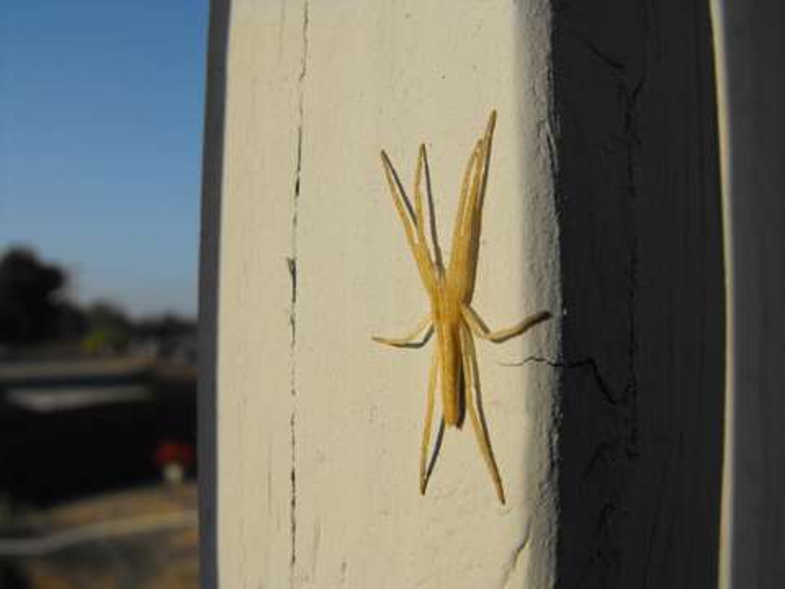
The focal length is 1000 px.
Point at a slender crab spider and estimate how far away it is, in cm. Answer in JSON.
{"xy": [452, 300], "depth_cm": 8.1}
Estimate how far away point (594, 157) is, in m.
0.079
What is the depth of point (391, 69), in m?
0.085
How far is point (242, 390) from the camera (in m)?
0.101
